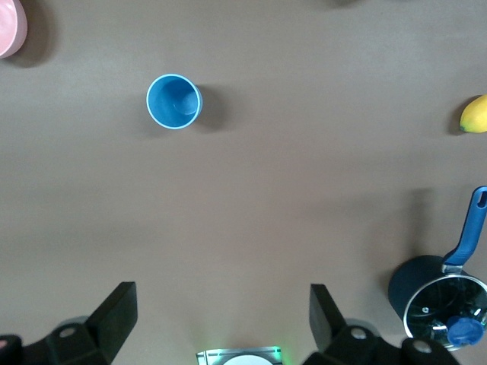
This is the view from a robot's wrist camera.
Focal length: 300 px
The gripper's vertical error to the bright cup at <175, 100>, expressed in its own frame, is 17 centimetres up.
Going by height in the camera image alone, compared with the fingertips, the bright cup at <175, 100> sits higher.
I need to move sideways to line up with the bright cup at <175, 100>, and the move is 11 centimetres left.
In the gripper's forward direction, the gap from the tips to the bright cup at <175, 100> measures 39 centimetres.
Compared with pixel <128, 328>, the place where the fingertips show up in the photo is higher.
